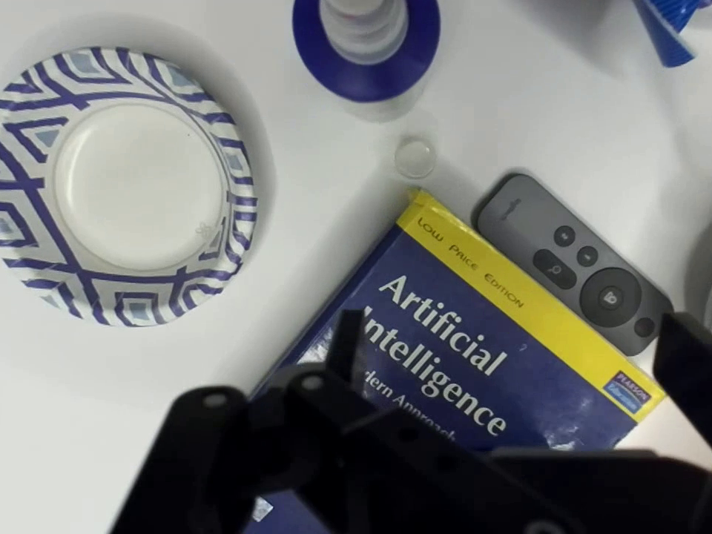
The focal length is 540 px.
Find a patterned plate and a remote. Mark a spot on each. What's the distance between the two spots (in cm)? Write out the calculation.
Patterned plate: at (114, 285), depth ≈ 32.0 cm
Remote: at (573, 260), depth ≈ 33.4 cm
Difference in the image plane ≈ 27.4 cm
Depth difference = 33.4 − 32.0 = 1.4 cm
Straight-line distance = √(difference in the image plane² + depth difference²) = √(27.4² + 1.4²) = 27.4 cm
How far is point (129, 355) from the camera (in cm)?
35.0
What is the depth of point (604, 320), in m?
0.341
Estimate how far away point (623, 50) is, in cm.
31.5
